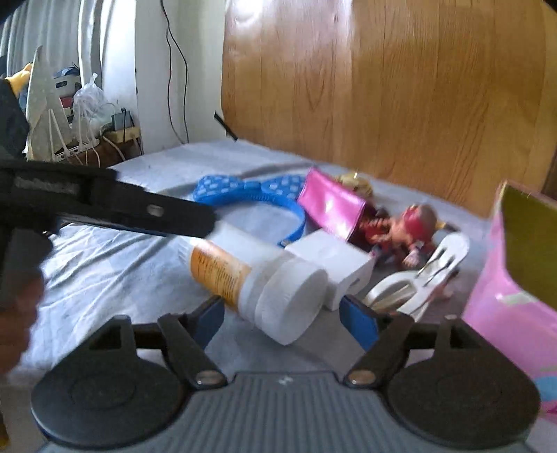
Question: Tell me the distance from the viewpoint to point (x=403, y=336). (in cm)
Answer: 7.4 centimeters

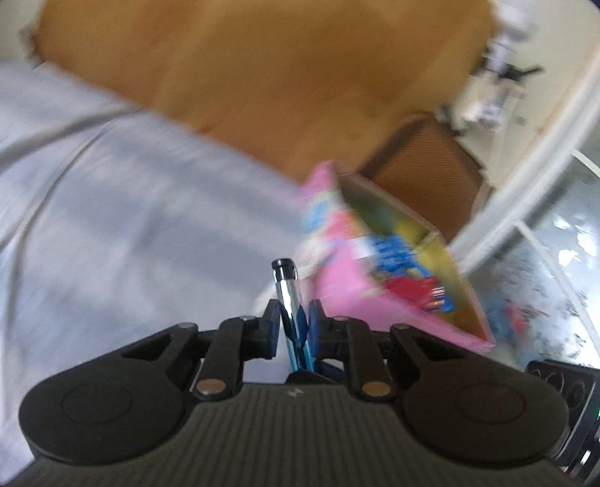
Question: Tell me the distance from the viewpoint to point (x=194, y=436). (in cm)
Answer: 4.3 centimeters

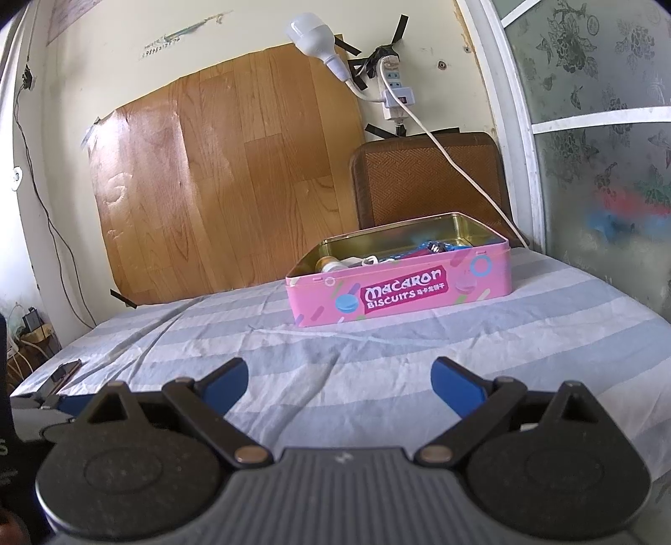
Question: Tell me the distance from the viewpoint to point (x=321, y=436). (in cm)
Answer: 22.1 centimeters

